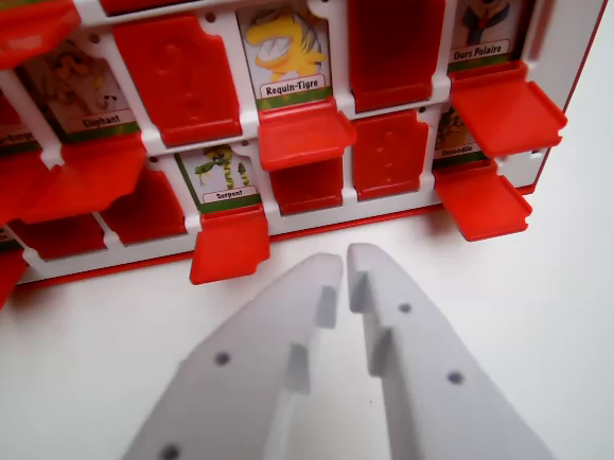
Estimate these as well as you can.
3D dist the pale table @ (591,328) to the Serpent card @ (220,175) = 169 mm
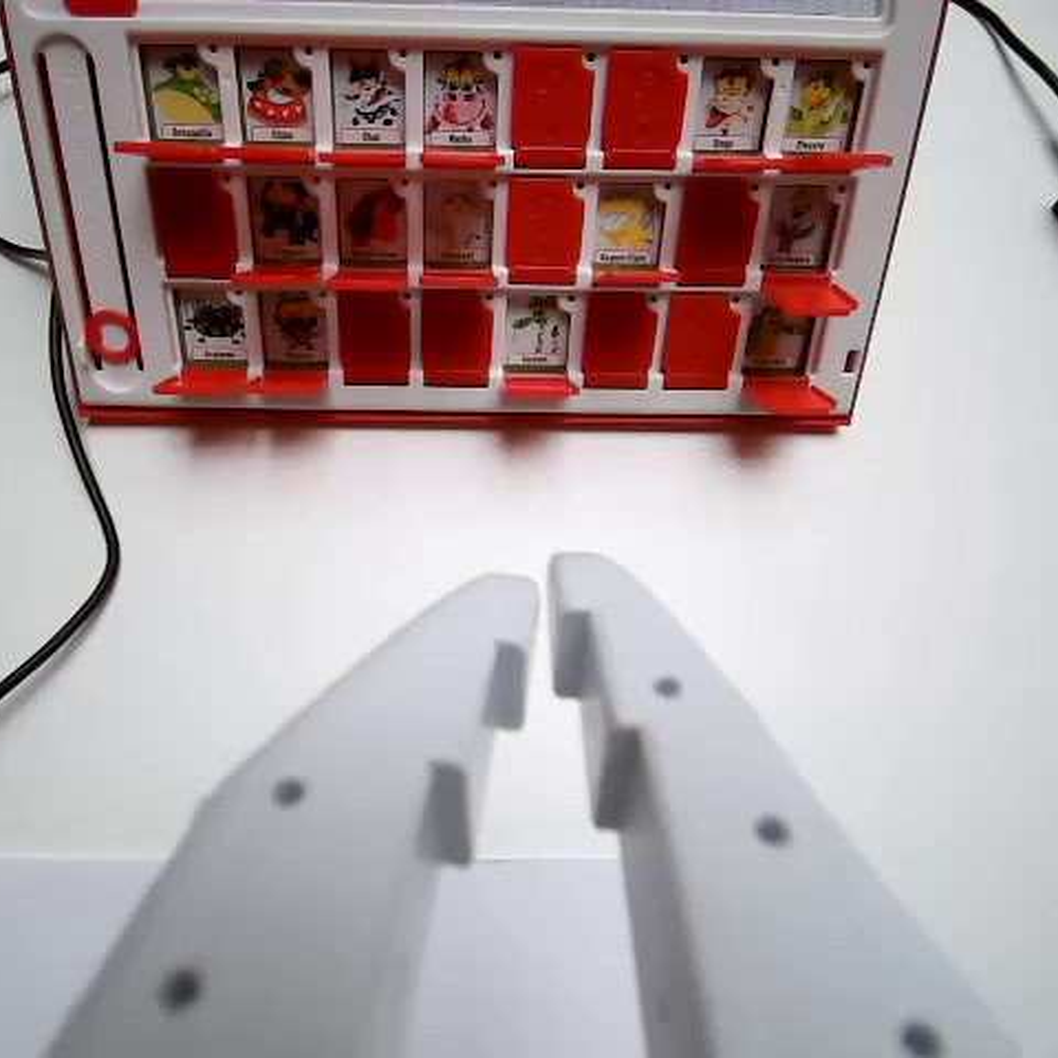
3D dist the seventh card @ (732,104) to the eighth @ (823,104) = 31 mm
